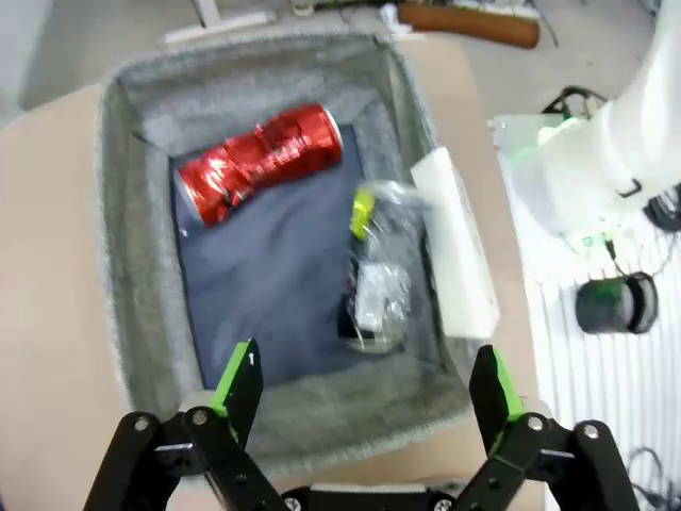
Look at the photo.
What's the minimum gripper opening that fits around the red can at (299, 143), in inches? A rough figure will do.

about 2 in

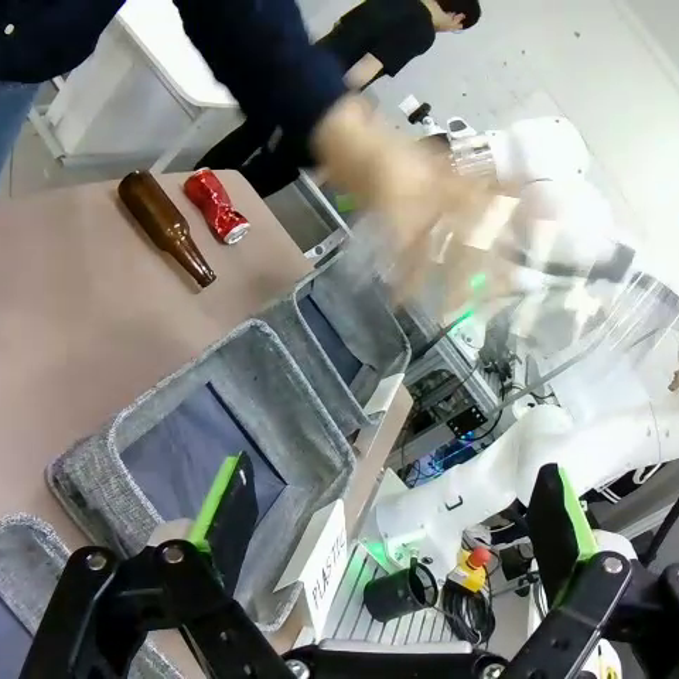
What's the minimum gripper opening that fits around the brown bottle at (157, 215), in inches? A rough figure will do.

about 2 in

